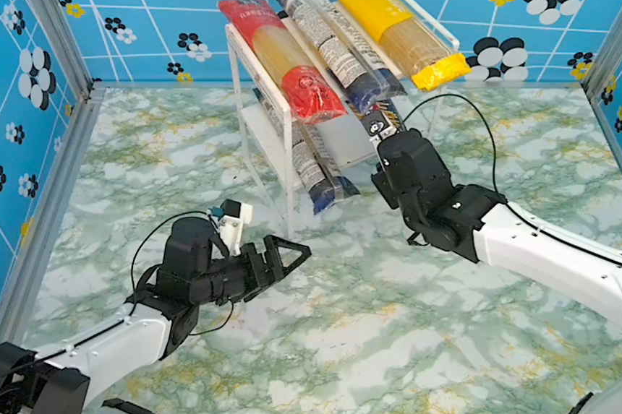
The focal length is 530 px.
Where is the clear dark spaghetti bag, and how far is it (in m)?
(317, 164), 0.846 m
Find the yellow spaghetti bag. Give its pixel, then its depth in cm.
(411, 35), 78.0 cm
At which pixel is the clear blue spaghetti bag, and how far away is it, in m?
(312, 14), 0.813 m
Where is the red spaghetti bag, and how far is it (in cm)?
(310, 97), 68.3 cm
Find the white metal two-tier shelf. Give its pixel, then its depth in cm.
(262, 131), 89.3 cm
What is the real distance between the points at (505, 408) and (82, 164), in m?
0.885
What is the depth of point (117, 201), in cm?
103.6
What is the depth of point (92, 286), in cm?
92.4
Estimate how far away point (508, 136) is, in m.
1.131
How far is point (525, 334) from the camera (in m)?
0.869
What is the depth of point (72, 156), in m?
1.130
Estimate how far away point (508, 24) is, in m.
1.124
